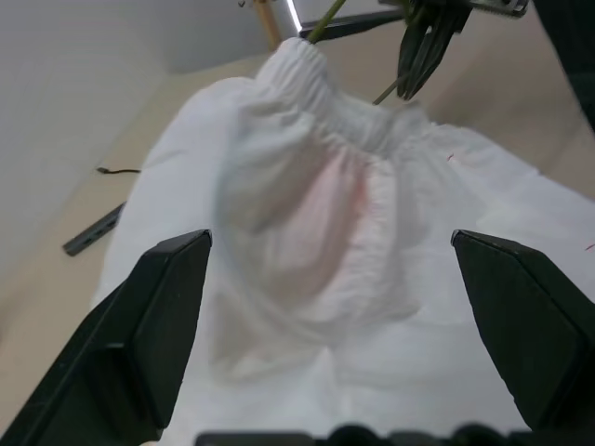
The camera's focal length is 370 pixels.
Depth comparison between the point at (275, 35) and the point at (155, 280): which is farther?
The point at (275, 35)
Farther one, the point at (184, 346) or the point at (390, 391)?
The point at (390, 391)
Give me the range from the camera to the point at (170, 348). Measure in m.
0.073 meters
Distance of the point at (187, 319) from the lens? Measure in m.
0.083 meters
How far is the point at (591, 193) from where the picture was taken? Measure in m.
0.325 meters
